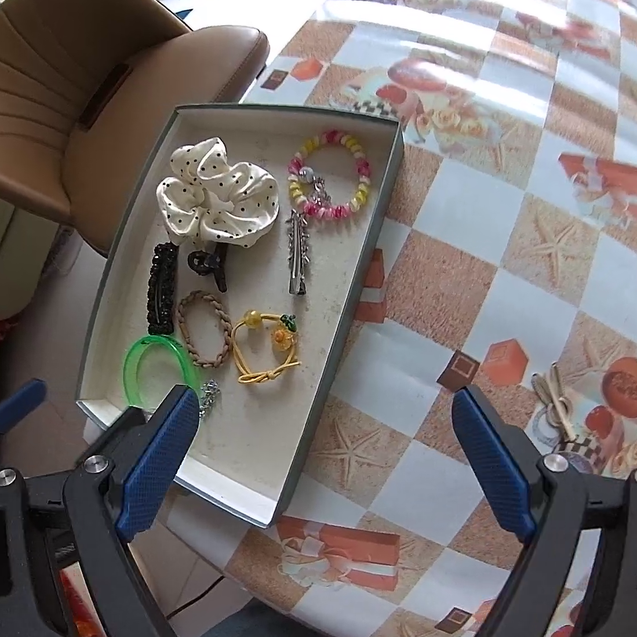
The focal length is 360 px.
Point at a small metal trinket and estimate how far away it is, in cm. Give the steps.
Position in the image: (299, 240)
Edge pixels: (298, 211), (299, 295)
Size in the image = sqrt((299 - 298)^2 + (295 - 211)^2) = 84 px
Real size ≈ 5.9 cm
Distance = focal length * real size / size in the image = 360 * 5.9 / 84 = 25.3 cm
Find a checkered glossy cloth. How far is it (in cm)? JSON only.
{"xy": [543, 232], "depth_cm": 20.8}
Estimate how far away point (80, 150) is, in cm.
55.1
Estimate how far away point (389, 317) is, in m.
0.23
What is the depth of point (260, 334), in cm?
24.6
